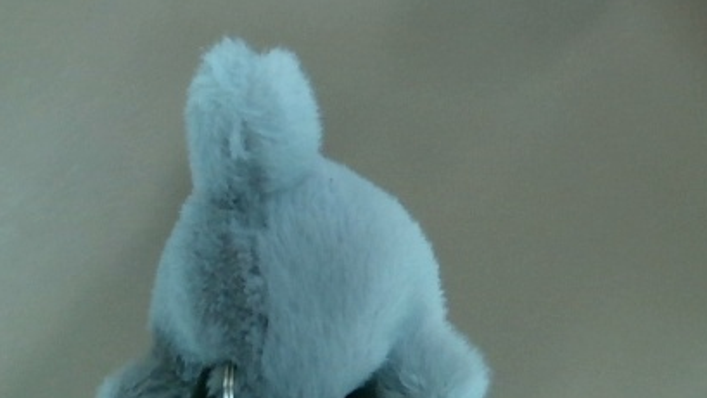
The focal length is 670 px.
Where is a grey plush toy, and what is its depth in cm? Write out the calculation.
Position in the image: (287, 260)
Opposite edges: (159, 262), (485, 365)
Apparent size = √((485 − 159)² + (365 − 262)²) = 342 px
Real size ≈ 7.4 cm
Distance from the camera = focal length × real size ÷ apparent size = 670 × 7.4 ÷ 342 = 14.5 cm
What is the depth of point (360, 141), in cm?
33.8
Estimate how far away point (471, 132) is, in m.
0.34
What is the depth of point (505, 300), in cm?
37.1
